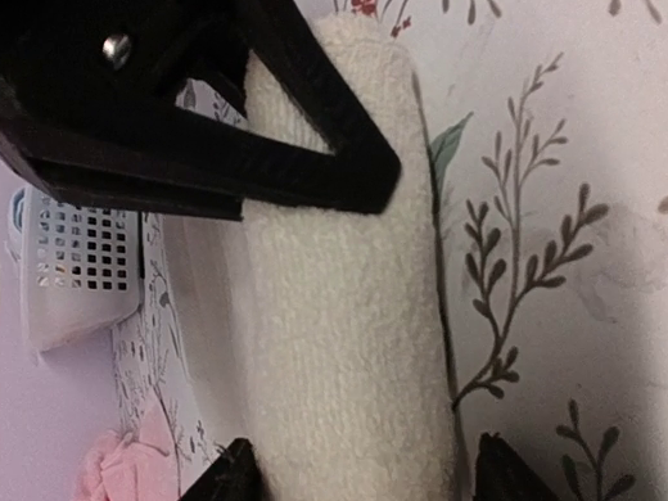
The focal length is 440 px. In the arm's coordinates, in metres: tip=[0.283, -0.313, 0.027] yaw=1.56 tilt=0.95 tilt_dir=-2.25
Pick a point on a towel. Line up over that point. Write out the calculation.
Towel: at (341, 353)
Where the gripper would land: (369, 459)
Offset right in the picture ≈ 0.004 m
Offset up in the picture ≈ 0.027 m
Picture right, in the arm's axes = (cos(yaw), sin(yaw)) = (cos(1.56), sin(1.56)) = (0.011, 1.000)
Picture up, in the arm's axes = (-sin(yaw), cos(yaw)) = (-1.000, 0.011)
Move = offset right × picture right + offset up × picture up = 0.004 × (0.011, 1.000) + 0.027 × (-1.000, 0.011) = (-0.027, 0.004) m
Goal = tip + move = (0.283, -0.313) + (-0.027, 0.004) = (0.256, -0.309) m
Length of the move = √((-0.027)² + 0.004²) = 0.027 m
Lined up before moving (within 0.02 m)? 0.027 ≥ 0.02, so no
